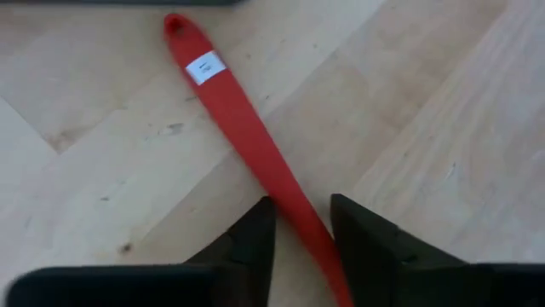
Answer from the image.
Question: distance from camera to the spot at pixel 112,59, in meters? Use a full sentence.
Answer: The spot at pixel 112,59 lies at roughly 0.114 m from the camera.

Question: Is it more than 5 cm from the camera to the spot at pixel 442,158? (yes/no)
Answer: Yes.

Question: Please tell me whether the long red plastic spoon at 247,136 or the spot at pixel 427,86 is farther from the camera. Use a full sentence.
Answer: In terms of distance to the camera, between the long red plastic spoon at 247,136 and the spot at pixel 427,86 the larger belongs to the spot at pixel 427,86.

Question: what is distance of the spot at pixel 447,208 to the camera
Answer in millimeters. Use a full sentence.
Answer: The spot at pixel 447,208 is at a depth of 115 mm.

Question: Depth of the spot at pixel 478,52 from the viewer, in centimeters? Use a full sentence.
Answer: From the viewpoint of this photo, the spot at pixel 478,52 is 13.1 cm away.

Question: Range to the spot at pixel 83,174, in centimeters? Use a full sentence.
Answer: The distance between the lens and the spot at pixel 83,174 is 10.4 cm.

